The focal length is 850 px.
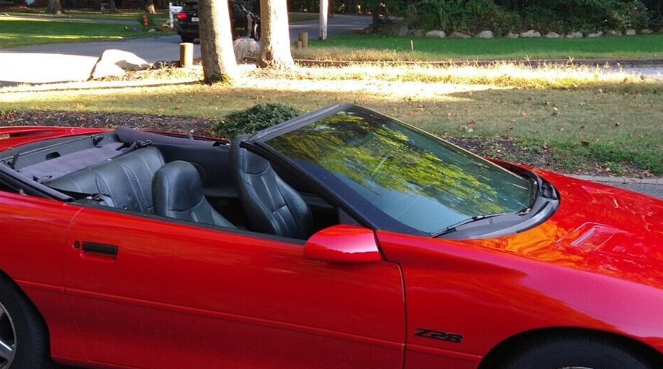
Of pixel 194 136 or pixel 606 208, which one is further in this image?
pixel 194 136

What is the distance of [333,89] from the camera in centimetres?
1489

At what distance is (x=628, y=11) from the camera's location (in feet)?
121

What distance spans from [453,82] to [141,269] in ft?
43.1

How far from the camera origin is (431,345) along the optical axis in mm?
3122

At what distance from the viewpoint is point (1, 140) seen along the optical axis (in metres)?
4.86

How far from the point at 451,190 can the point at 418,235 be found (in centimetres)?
61

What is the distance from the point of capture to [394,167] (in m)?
3.90

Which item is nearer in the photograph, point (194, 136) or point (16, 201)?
point (16, 201)

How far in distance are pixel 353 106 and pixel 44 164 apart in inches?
63.5

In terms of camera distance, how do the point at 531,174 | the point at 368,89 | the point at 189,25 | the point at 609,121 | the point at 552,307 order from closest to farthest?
the point at 552,307 < the point at 531,174 < the point at 609,121 < the point at 368,89 < the point at 189,25

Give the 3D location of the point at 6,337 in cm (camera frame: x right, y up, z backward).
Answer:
(-146, -69, -381)

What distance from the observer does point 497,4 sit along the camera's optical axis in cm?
3843

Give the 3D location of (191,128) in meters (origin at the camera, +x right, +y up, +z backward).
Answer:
(-1.76, 0.71, -10.78)

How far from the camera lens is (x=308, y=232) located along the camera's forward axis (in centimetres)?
374

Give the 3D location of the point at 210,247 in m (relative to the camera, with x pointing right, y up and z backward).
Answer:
(-0.48, -0.25, -3.40)

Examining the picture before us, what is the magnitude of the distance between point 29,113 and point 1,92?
125 inches

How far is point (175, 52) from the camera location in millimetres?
25588

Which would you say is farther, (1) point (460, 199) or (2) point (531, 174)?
(2) point (531, 174)

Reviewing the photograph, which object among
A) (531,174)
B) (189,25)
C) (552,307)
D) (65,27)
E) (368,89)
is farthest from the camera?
(65,27)

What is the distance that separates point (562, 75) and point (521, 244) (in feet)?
44.6

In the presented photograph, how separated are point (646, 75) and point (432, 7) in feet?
70.0

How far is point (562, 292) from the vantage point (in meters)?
2.98
